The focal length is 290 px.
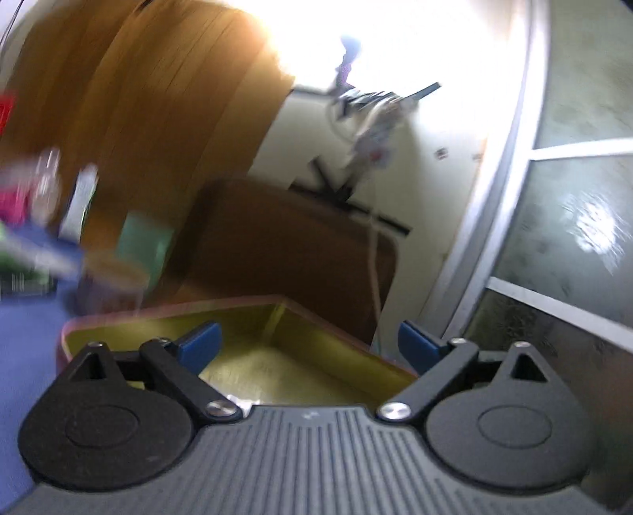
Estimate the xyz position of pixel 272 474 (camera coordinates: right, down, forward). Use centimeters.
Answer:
(-0.6, 3.7, 4.0)

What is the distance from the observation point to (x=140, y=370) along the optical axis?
0.247 ft

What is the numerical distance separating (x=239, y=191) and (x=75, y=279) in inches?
10.94

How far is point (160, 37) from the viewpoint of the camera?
0.40m

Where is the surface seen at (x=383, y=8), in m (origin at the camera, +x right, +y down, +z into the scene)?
(0.165, -0.529, 0.456)

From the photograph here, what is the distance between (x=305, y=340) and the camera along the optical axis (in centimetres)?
34.6

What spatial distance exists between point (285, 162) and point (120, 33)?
473 millimetres

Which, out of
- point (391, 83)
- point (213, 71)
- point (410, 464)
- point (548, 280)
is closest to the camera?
point (410, 464)

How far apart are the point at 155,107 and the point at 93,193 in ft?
0.61

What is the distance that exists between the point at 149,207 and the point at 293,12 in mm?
462

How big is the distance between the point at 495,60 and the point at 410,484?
830 millimetres

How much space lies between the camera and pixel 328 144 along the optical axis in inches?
18.84

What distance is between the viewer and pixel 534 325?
327mm

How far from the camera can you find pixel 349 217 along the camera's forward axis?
48.5 centimetres

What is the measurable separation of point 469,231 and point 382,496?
56.0 centimetres

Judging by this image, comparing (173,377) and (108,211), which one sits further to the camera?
(108,211)

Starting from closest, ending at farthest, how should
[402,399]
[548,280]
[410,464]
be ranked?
[410,464] → [402,399] → [548,280]

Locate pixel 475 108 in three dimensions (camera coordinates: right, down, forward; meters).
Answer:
(0.364, -0.314, 0.508)

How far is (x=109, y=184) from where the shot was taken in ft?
1.44

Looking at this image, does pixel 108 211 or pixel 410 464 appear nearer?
pixel 410 464

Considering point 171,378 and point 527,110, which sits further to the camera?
point 527,110

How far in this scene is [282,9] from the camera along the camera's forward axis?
1.411ft

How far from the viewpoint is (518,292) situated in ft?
1.25
